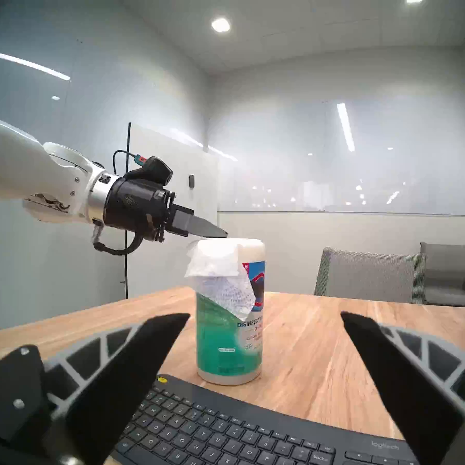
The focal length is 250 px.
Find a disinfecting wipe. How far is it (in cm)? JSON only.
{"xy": [226, 267], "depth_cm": 32.4}
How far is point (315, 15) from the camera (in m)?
2.002
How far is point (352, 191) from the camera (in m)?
2.533
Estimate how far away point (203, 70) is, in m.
2.988
